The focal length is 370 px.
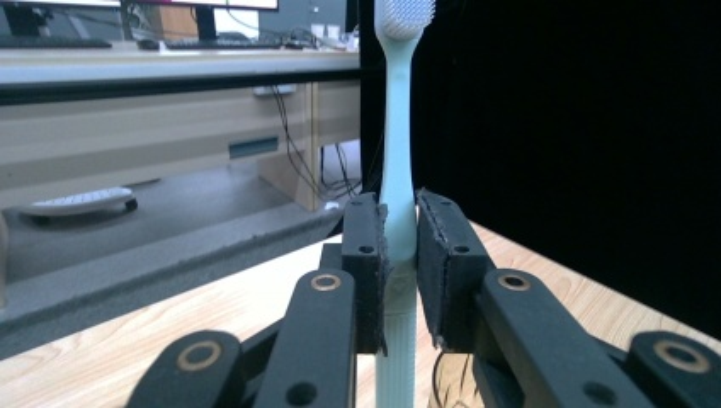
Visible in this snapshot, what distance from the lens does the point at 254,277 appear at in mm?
423

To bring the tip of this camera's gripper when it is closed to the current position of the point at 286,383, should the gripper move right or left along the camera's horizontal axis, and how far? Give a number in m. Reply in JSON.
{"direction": "left", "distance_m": 0.019}

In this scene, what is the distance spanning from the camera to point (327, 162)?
5.995 ft

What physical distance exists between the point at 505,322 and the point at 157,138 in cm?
141.7

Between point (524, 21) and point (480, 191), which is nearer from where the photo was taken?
point (524, 21)

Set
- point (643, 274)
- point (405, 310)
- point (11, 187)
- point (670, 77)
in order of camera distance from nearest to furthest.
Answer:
point (405, 310)
point (670, 77)
point (643, 274)
point (11, 187)

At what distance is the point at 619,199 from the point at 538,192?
9.37 inches

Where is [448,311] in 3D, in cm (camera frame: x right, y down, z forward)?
(1.9, 2.3, 8.0)

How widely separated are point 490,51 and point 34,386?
1357 mm

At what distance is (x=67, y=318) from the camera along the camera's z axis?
113.9 cm

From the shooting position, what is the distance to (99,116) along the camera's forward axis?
1.13 metres

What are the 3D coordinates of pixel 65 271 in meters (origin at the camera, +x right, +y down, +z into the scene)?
(-1.061, 0.240, 1.314)

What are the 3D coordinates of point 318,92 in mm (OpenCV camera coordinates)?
(-179, -476, 1573)

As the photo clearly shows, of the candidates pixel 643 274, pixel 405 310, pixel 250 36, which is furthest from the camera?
pixel 250 36

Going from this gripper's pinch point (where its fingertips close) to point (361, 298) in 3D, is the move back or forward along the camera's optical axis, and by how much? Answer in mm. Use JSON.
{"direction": "back", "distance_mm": 34}

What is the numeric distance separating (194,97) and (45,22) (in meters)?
0.63

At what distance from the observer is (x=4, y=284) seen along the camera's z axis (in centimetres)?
124.1

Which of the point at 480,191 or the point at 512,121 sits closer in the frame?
the point at 512,121

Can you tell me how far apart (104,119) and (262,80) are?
0.52 m

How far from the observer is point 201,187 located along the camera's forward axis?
6.456 ft

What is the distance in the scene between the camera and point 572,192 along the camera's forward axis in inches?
43.44

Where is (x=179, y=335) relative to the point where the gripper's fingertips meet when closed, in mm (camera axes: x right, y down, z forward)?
(-178, 115, 227)

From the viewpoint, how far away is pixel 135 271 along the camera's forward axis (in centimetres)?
132.6

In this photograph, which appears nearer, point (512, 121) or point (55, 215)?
point (512, 121)

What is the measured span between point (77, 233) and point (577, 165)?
6.222 feet

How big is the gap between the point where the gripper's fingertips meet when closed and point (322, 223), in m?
1.60

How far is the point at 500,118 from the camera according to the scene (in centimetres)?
126.4
